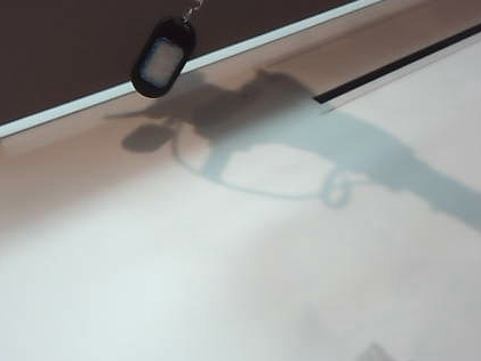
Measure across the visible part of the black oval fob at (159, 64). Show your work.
Real span ≈ 7.4 cm
Opposite edges: (142, 94), (184, 22)
Span in the image = √((184 − 142)² + (94 − 22)²) = 83 px
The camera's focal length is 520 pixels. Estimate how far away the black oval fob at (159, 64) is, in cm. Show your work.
Distance from the camera = focal length × real span ÷ span in the image = 520 × 7.4 ÷ 83 = 46.4 cm
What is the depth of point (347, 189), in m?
0.477
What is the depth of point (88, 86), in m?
0.533
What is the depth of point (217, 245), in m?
0.428
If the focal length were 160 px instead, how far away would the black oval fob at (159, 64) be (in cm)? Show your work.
Distance from the camera = focal length × real span ÷ span in the image = 160 × 7.4 ÷ 83 = 14.3 cm
